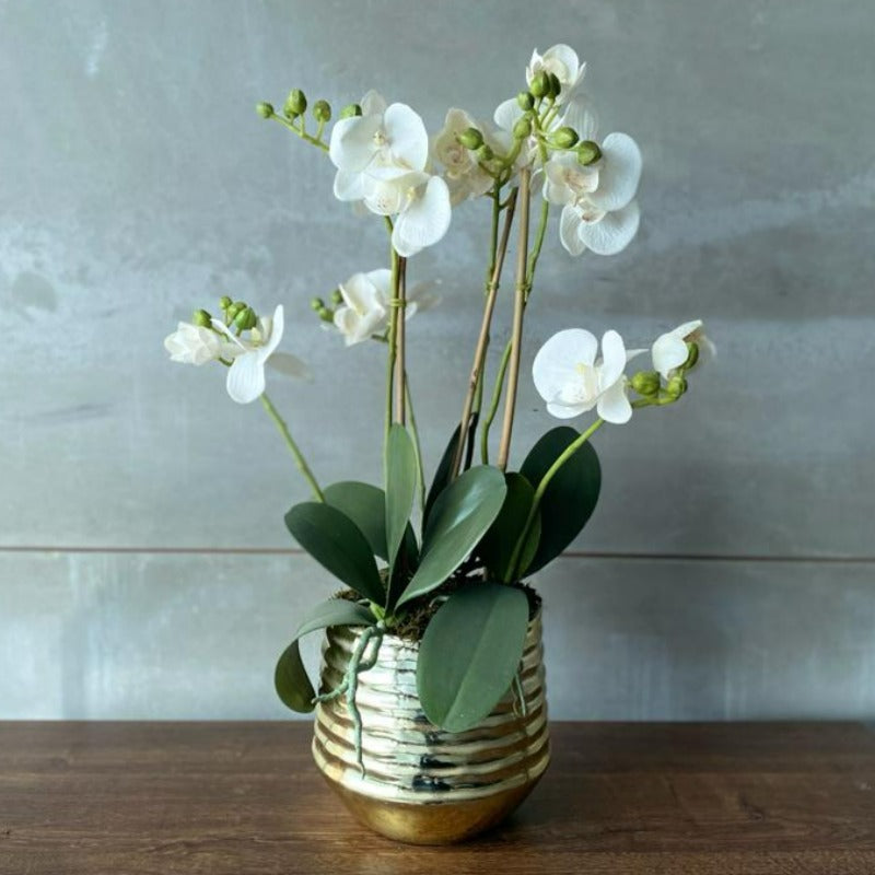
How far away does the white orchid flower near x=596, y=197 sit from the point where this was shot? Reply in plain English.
About 94.3 cm from the camera.
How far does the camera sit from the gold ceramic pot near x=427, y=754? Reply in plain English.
It's roughly 96.4 cm from the lens.
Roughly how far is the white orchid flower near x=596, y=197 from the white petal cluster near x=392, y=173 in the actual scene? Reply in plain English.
~12.6 cm
